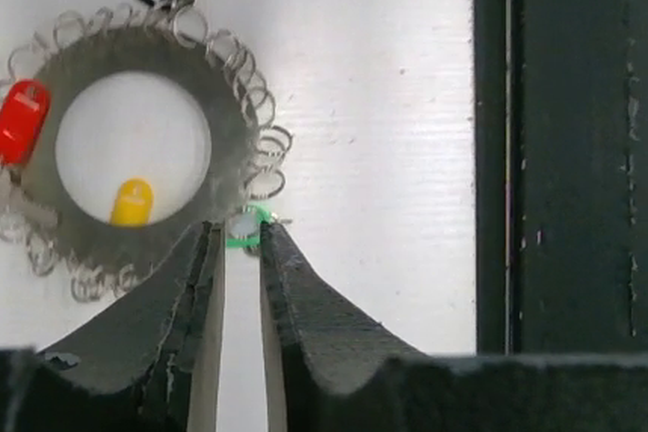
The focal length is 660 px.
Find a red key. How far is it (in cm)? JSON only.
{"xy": [18, 121], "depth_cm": 35.4}
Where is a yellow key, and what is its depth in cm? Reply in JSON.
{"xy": [133, 200], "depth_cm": 36.5}
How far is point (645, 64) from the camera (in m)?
0.38
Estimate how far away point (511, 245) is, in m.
0.37
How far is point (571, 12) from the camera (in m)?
0.38
